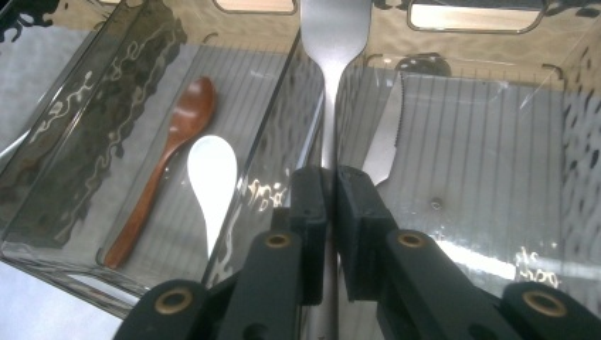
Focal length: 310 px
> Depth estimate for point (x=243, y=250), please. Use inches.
7.5 in
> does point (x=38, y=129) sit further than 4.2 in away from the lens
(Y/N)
Y
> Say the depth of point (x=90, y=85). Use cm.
26.0 cm
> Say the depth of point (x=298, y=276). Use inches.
2.4 in
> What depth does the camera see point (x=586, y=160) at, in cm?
18.3 cm
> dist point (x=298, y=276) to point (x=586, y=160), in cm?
21.2 cm
